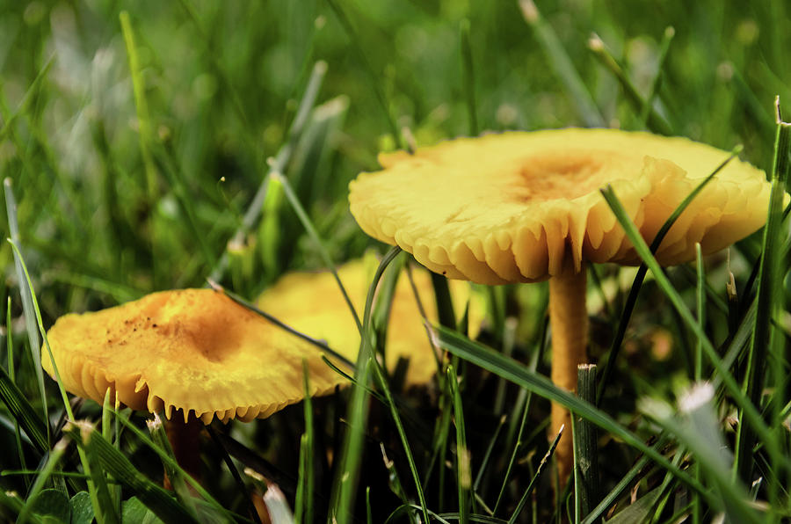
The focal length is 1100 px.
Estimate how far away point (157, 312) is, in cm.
12.7
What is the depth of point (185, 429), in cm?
12.5
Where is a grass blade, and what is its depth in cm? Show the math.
Location: (693, 326)
Endpoints: (604, 189), (786, 466)
Apparent span = √((786 - 604)² + (466 - 189)²) = 331 px
Actual span ≈ 3.1 cm
Depth = focal length · actual span / apparent span = 1100 · 3.1 / 331 = 10.3 cm
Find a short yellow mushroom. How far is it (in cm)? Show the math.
Location: (186, 360)
Endpoints: (52, 347), (344, 382)
Apparent span = √((344 - 52)² + (382 - 347)²) = 294 px
Actual span ≈ 3.3 cm
Depth = focal length · actual span / apparent span = 1100 · 3.3 / 294 = 12.3 cm
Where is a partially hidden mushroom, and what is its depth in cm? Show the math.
Location: (556, 216)
Endpoints: (359, 220), (764, 209)
Apparent span = √((764 - 359)² + (220 - 209)²) = 405 px
Actual span ≈ 4.4 cm
Depth = focal length · actual span / apparent span = 1100 · 4.4 / 405 = 12.0 cm
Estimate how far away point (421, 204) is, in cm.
12.0
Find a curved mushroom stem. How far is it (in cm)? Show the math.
Location: (567, 353)
Endpoints: (562, 487), (572, 267)
Apparent span = √((572 - 562)² + (487 - 267)²) = 220 px
Actual span ≈ 2.6 cm
Depth = focal length · actual span / apparent span = 1100 · 2.6 / 220 = 13.0 cm
